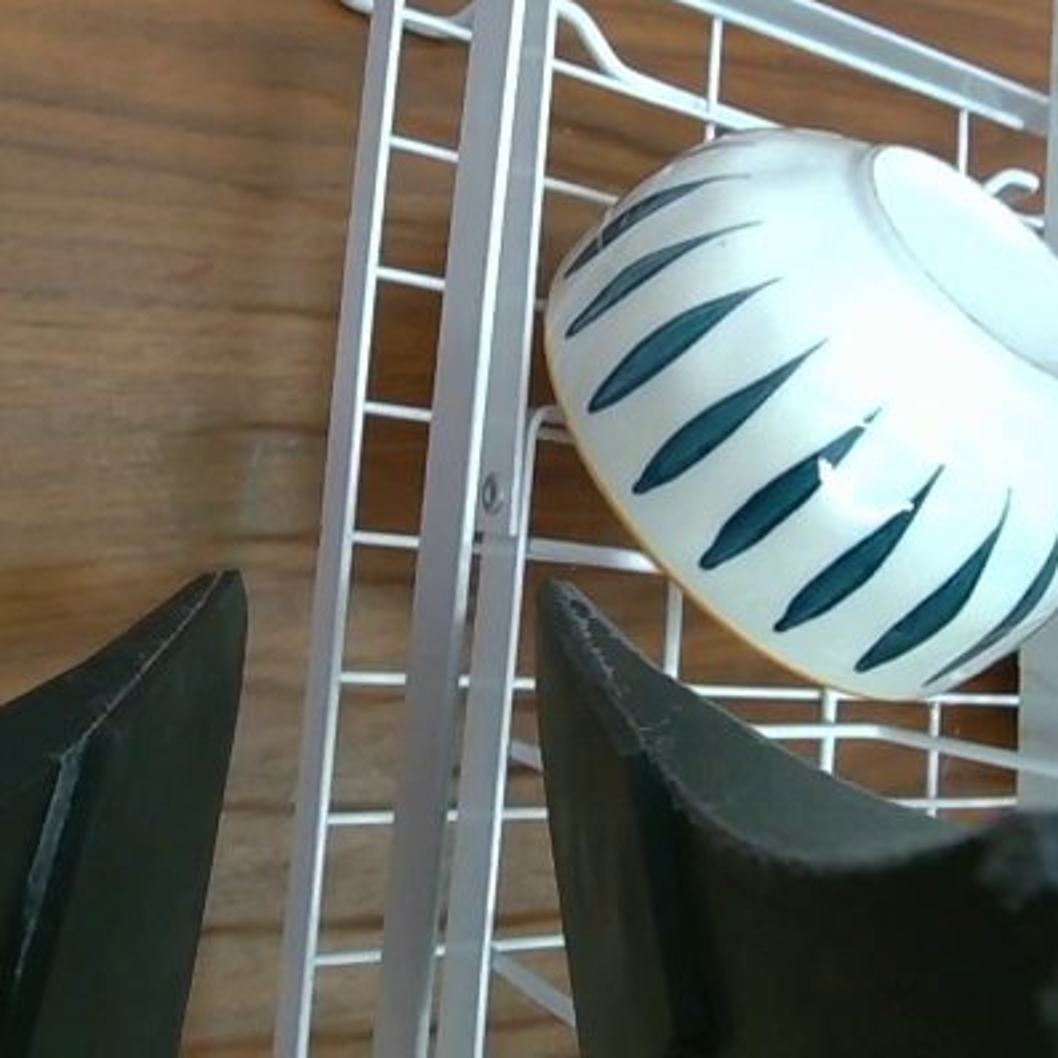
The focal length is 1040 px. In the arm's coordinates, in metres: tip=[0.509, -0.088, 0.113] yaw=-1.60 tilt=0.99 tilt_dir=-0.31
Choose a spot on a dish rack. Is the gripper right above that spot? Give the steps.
Dish rack: pixel (446, 670)
Spot straight below the gripper: (386, 598)
Error right in the image ≈ 0.006 m
Error up in the image ≈ -0.010 m
Image right, in the arm's axes = (cos(yaw), sin(yaw)) = (cos(-1.60), sin(-1.60)) = (-0.029, -1.000)
Image up, in the arm's axes = (-sin(yaw), cos(yaw)) = (1.000, -0.029)
Move = error right × image right + error up × image up = 0.006 × (-0.029, -1.000) + (-0.010) × (1.000, -0.029) = (-0.010, -0.006) m
New position = tip + move = (0.509, -0.088) + (-0.010, -0.006) = (0.499, -0.094) m
Length of the move = √((-0.010)² + (-0.006)²) = 0.012 m
Lined up (within 0.02 m)? 0.012 < 0.02, so yes
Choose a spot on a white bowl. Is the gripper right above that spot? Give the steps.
White bowl: pixel (832, 377)
Spot straight below the gripper: (386, 598)
Error right in the image ≈ 0.058 m
Error up in the image ≈ 0.032 m
Image right, in the arm's axes = (cos(yaw), sin(yaw)) = (cos(-1.60), sin(-1.60)) = (-0.029, -1.000)
Image up, in the arm's axes = (-sin(yaw), cos(yaw)) = (1.000, -0.029)
Move = error right × image right + error up × image up = 0.058 × (-0.029, -1.000) + 0.032 × (1.000, -0.029) = (0.030, -0.059) m
New position = tip + move = (0.509, -0.088) + (0.030, -0.059) = (0.539, -0.147) m
Length of the move = √(0.030² + (-0.059)²) = 0.066 m
Lined up (within 0.02 m)? 0.066 ≥ 0.02, so no
